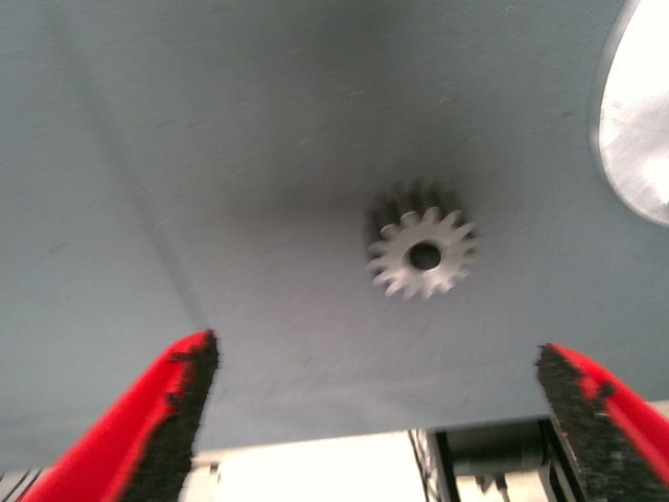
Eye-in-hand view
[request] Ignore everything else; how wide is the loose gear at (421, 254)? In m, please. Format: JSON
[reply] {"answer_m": 0.037}
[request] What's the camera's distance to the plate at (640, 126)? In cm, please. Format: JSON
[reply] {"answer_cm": 14.4}
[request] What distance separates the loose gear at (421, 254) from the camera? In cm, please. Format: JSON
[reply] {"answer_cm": 15.4}
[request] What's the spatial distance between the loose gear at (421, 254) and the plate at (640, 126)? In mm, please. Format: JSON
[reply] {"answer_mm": 90}
